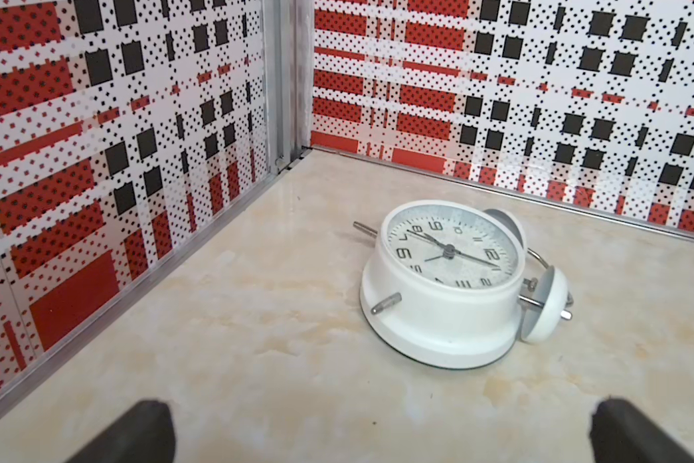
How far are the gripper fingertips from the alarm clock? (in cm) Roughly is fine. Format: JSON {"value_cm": 18}
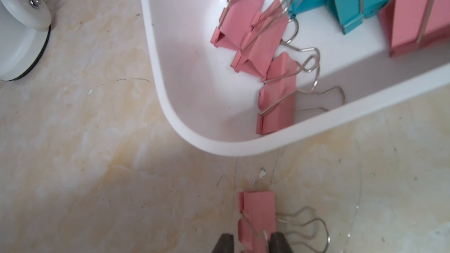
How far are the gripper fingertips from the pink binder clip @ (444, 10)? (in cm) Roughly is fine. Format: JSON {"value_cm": 16}
